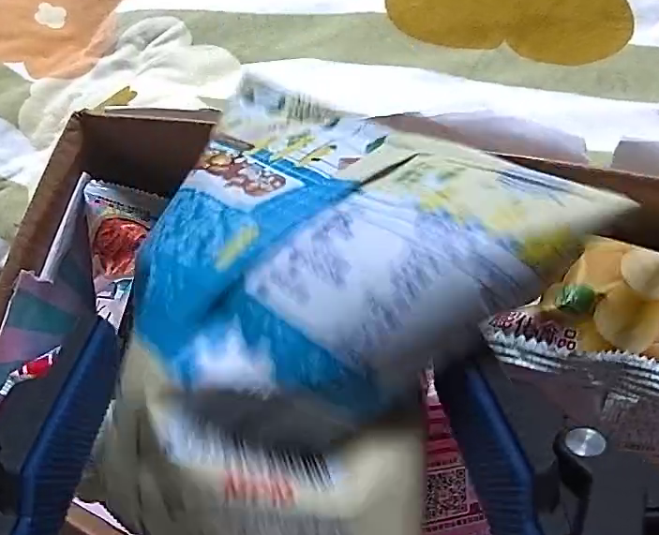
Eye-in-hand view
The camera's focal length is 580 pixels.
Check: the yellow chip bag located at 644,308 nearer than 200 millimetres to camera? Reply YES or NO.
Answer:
YES
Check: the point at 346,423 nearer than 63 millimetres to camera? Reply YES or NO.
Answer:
NO
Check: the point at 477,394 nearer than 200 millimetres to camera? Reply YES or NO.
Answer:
YES
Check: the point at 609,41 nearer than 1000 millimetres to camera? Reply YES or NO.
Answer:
YES
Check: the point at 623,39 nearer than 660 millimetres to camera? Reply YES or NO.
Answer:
YES
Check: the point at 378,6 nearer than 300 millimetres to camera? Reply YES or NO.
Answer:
NO
